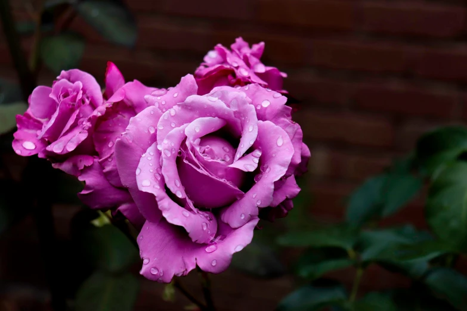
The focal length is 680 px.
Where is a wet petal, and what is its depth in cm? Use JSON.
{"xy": [185, 251], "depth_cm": 36.8}
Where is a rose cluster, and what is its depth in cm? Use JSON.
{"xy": [175, 155], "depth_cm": 36.5}
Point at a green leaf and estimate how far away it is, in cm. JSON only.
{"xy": [321, 238], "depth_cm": 54.6}
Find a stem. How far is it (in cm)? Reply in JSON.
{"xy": [356, 283], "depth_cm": 54.0}
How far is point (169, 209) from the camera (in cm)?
35.7
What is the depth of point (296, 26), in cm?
76.5
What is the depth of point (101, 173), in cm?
38.0
